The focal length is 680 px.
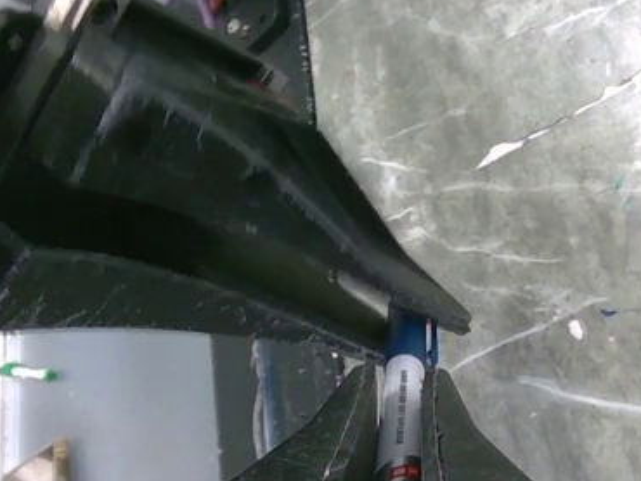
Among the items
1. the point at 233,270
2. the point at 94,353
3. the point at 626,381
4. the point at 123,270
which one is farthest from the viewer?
the point at 94,353

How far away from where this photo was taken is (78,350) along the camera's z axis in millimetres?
624

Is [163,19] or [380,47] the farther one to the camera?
[380,47]

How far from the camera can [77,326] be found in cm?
15.2

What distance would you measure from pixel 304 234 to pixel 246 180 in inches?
0.81

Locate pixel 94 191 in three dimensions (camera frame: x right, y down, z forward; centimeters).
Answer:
(-4.4, -0.9, 14.5)

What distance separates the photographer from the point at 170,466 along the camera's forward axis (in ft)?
1.52

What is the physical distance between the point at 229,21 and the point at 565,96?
0.926 feet

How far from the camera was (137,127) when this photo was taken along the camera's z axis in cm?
13.6

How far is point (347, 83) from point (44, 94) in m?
0.27

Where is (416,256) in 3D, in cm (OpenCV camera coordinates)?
(4.6, 0.8, 32.2)

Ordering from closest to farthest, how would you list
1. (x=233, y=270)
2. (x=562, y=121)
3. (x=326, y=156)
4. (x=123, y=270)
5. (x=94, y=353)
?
(x=123, y=270)
(x=233, y=270)
(x=326, y=156)
(x=562, y=121)
(x=94, y=353)

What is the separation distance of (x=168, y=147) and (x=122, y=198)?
0.02 metres

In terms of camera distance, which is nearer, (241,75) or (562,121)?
(241,75)

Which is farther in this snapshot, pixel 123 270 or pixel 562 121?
pixel 562 121

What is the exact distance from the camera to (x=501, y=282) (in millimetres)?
278

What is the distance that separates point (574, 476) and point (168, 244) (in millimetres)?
169

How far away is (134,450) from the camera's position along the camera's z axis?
0.51 meters

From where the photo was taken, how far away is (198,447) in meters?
0.44

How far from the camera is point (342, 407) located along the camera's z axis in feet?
0.39

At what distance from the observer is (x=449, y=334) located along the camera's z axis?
297mm

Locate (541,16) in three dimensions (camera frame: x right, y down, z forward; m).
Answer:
(0.094, -0.096, 0.289)

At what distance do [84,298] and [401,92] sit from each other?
238 millimetres
